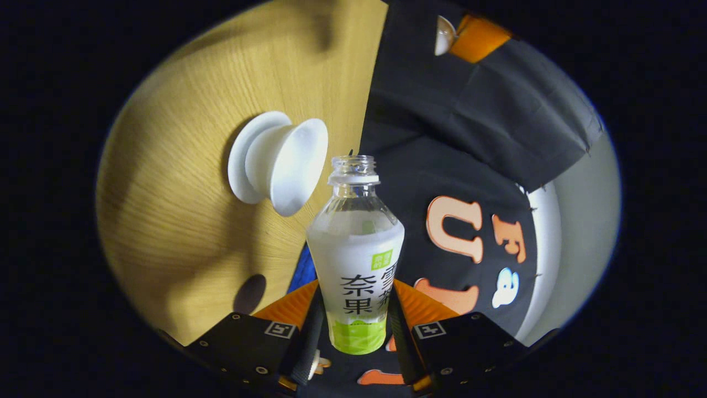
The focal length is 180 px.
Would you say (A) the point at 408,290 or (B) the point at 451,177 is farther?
(B) the point at 451,177

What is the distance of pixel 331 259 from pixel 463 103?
90.4cm

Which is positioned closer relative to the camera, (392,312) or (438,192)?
(392,312)

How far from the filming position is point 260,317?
0.233ft

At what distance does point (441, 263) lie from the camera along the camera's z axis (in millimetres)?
516

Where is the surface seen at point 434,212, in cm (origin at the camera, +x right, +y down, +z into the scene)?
(30.1, 3.8, 61.1)

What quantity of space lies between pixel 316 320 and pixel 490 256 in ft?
2.547

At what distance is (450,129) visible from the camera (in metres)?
0.690

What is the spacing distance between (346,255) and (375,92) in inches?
33.48

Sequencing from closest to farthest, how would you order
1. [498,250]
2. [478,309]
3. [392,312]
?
[392,312] → [478,309] → [498,250]

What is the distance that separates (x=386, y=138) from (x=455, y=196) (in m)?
0.425

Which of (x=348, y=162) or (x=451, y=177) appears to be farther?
(x=451, y=177)

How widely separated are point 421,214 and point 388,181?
0.185 metres

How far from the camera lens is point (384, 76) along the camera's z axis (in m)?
0.593

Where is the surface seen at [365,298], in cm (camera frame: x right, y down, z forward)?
(0.6, 6.2, 8.8)

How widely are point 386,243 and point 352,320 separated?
70 millimetres

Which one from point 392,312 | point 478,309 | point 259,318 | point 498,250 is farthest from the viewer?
point 498,250

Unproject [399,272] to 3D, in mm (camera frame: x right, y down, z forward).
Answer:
(140, 244, 498)

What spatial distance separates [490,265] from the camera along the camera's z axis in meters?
0.529

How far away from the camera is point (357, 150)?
2.319 feet

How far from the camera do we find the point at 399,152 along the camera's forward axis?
2.359ft

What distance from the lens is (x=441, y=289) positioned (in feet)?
1.525

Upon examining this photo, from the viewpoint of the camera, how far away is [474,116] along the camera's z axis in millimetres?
594
